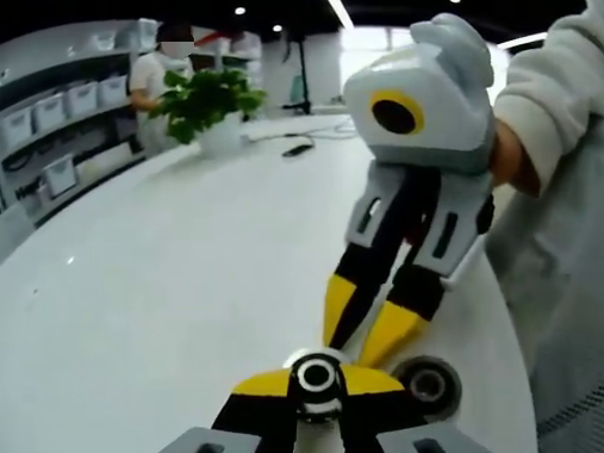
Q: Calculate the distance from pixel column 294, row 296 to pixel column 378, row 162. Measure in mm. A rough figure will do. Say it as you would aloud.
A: One hundred nineteen millimetres
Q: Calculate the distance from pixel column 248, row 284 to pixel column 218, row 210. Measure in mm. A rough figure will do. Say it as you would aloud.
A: One hundred eighty-four millimetres
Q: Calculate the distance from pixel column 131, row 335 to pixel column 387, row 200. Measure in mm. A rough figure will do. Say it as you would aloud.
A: Two hundred twenty-five millimetres
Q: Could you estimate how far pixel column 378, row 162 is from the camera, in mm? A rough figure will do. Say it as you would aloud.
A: One hundred sixty-seven millimetres
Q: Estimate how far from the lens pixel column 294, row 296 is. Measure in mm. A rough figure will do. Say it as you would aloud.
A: One hundred ninety-five millimetres
